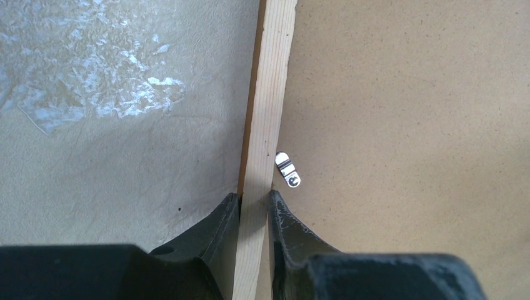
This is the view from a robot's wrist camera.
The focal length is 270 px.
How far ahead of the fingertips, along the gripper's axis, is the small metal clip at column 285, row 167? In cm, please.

Roughly 1.9 centimetres.

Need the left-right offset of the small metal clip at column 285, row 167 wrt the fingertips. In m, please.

0.018 metres to the right, approximately.

